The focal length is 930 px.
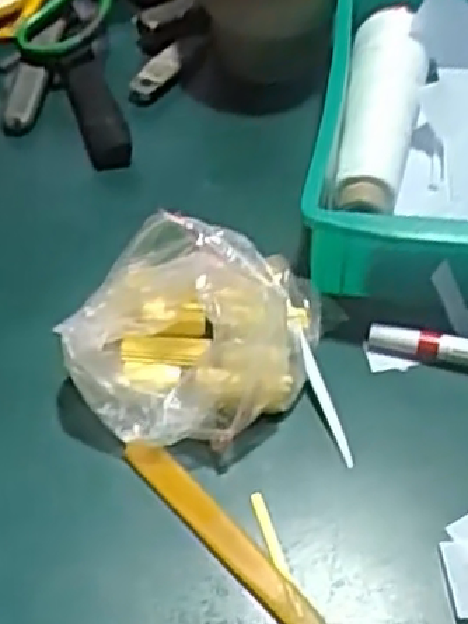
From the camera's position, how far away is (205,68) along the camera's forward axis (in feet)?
2.336

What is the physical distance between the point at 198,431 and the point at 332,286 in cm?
13.2

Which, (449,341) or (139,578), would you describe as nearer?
(139,578)

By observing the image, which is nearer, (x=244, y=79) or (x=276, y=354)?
(x=276, y=354)

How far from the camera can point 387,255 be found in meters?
0.551

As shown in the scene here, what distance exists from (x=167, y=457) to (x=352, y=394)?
0.119 m

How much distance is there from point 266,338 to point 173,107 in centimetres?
24.1

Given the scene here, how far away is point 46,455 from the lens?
54.1 centimetres

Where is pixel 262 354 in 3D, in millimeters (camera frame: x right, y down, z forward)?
(16, 24, 530)

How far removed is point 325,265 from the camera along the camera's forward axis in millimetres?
568

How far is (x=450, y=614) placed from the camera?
0.458m

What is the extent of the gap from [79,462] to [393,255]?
21.6 cm

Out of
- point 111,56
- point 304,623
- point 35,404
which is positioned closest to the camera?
point 304,623

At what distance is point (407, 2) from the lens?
2.180 ft

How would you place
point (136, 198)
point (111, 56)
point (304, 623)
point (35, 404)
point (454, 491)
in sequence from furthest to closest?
point (111, 56) → point (136, 198) → point (35, 404) → point (454, 491) → point (304, 623)

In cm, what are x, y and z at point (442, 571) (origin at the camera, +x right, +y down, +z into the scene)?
(10.8, 13.4, 47.2)

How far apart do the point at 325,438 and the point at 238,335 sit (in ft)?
0.278

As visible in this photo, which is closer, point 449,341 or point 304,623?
point 304,623

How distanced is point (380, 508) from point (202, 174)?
279 mm

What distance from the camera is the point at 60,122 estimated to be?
2.252 ft

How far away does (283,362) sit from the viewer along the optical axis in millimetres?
530

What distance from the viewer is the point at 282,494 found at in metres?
0.510

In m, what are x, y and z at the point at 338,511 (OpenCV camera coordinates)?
(0.057, 0.109, 0.501)
